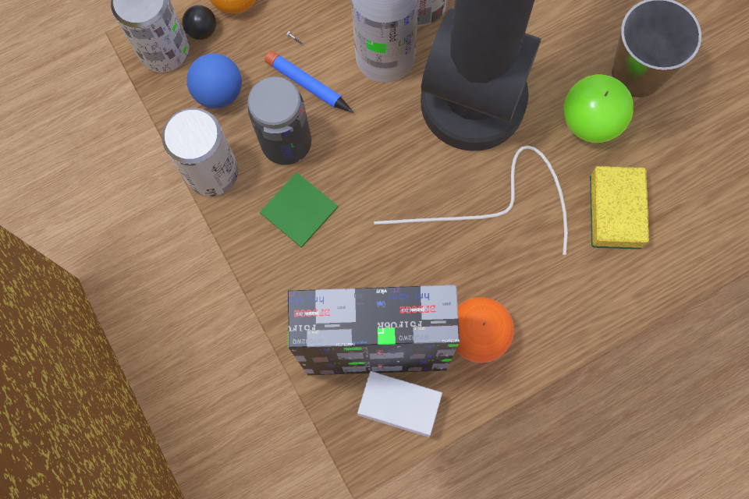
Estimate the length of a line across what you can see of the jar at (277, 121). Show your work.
Real span ≈ 6.0 cm
Edge pixels: (253, 127), (306, 114)
Span in pixels = sqrt((306 - 253)^2 + (127 - 114)^2) = 55 px
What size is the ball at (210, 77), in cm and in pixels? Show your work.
Real span ≈ 6.5 cm
Edge pixels: (194, 61), (233, 100)
Span in pixels = sqrt((233 - 194)^2 + (100 - 61)^2) = 55 px
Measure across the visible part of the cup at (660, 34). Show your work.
Real span ≈ 11.2 cm
Edge pixels: (615, 78), (687, 9)
Span in pixels = sqrt((687 - 615)^2 + (78 - 9)^2) = 100 px
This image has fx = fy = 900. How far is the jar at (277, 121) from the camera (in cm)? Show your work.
Distance from the camera = focal length * real span / span in pixels = 900 * 6.0 / 55 = 98.2 cm
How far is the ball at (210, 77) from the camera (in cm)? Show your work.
Distance from the camera = focal length * real span / span in pixels = 900 * 6.5 / 55 = 106.4 cm
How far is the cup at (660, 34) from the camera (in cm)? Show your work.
Distance from the camera = focal length * real span / span in pixels = 900 * 11.2 / 100 = 100.8 cm
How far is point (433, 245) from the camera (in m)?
1.073
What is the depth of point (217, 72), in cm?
106.6
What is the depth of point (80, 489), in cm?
118.4
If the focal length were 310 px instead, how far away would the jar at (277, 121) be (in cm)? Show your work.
Distance from the camera = focal length * real span / span in pixels = 310 * 6.0 / 55 = 33.8 cm
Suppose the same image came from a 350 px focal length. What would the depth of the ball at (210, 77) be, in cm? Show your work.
Distance from the camera = focal length * real span / span in pixels = 350 * 6.5 / 55 = 41.4 cm
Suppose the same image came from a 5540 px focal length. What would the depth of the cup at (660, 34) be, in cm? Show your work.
Distance from the camera = focal length * real span / span in pixels = 5540 * 11.2 / 100 = 620.5 cm
